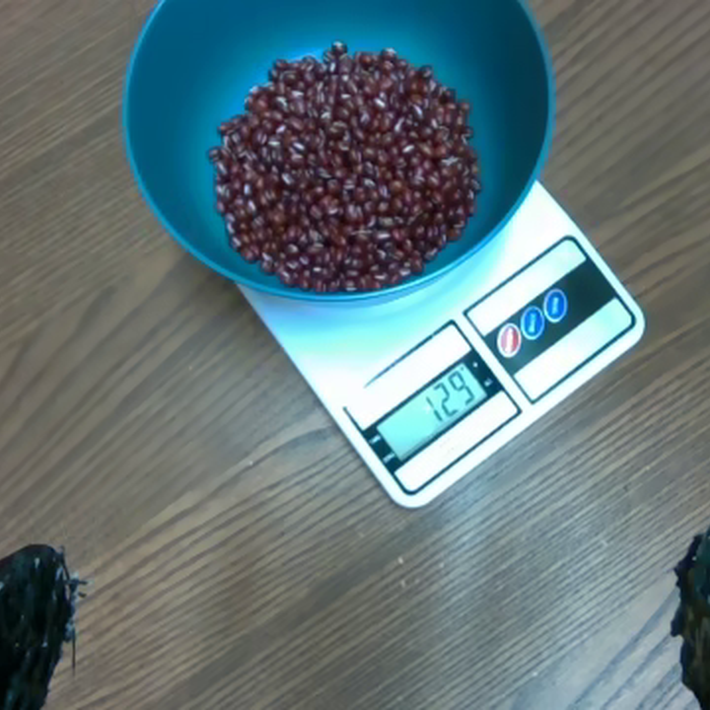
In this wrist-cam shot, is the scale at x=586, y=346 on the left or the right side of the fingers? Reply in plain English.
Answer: That's right.
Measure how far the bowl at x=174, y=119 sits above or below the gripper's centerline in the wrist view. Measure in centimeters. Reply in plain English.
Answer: I'd say 4.3 cm up.
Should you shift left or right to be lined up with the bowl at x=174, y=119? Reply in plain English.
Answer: I'm going with left.
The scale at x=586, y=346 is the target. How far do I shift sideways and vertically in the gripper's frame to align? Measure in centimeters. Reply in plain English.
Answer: Go 10.0 cm right and 6.0 cm down.
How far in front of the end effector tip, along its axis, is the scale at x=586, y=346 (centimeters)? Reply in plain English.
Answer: The scale at x=586, y=346: 21.1 cm.
